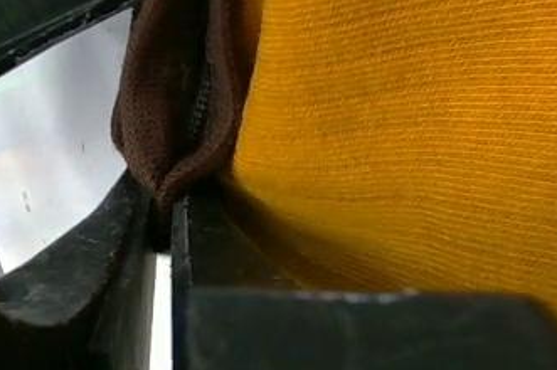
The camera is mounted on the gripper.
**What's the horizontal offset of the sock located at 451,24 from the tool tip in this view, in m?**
For the sock located at 451,24: 0.038 meters right.

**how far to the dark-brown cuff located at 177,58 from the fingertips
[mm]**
About 36 millimeters straight-line.

